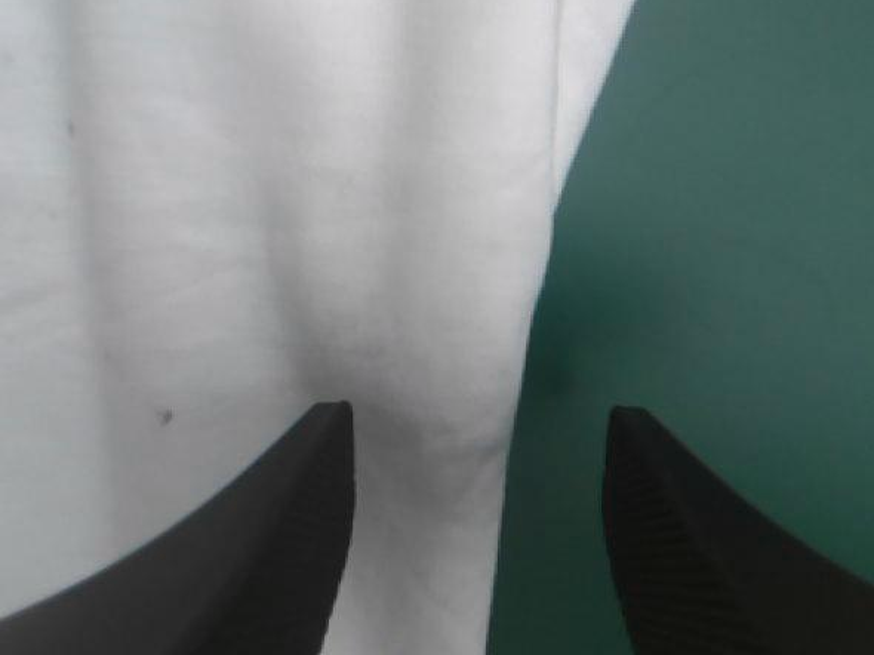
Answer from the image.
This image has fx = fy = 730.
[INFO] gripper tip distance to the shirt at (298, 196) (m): 0.05
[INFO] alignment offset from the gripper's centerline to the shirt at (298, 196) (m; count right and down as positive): (-0.03, -0.04)
